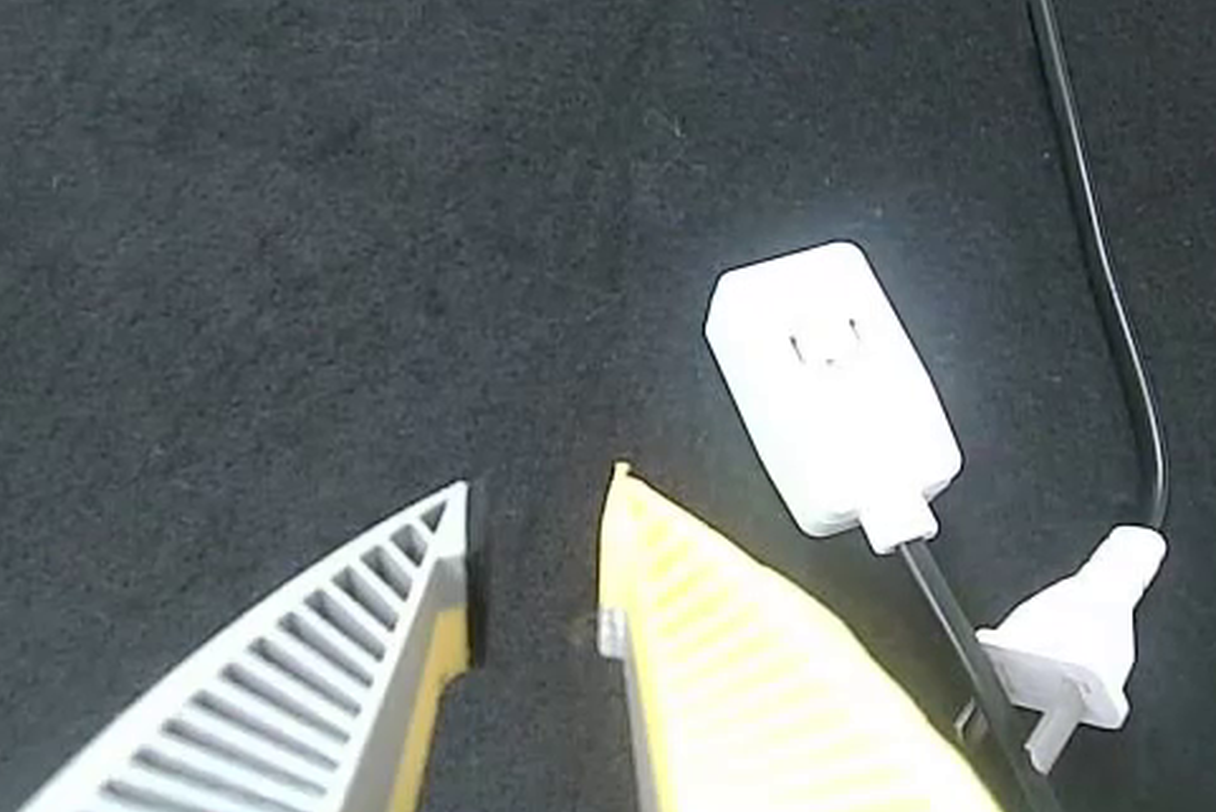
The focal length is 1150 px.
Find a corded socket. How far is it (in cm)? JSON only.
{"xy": [827, 378], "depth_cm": 20.4}
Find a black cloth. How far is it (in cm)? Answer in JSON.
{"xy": [276, 125], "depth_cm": 25.2}
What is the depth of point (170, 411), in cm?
22.1
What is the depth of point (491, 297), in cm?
23.3
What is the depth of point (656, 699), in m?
0.099
